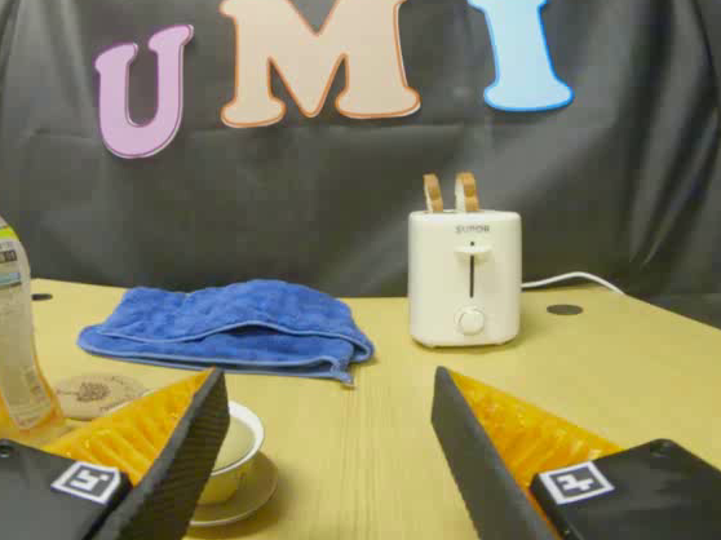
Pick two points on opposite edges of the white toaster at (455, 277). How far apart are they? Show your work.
Actual span ≈ 12.5 cm
Opposite edges: (408, 277), (521, 277)
Apparent span = 521 - 408 = 113 px
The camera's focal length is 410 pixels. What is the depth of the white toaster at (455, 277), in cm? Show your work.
Depth = focal length * actual span / apparent span = 410 * 12.5 / 113 = 45.4 cm
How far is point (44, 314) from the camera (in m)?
0.521
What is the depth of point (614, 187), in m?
0.614
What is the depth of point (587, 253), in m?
0.640
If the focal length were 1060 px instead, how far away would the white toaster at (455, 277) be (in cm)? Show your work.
Depth = focal length * actual span / apparent span = 1060 * 12.5 / 113 = 117.3 cm
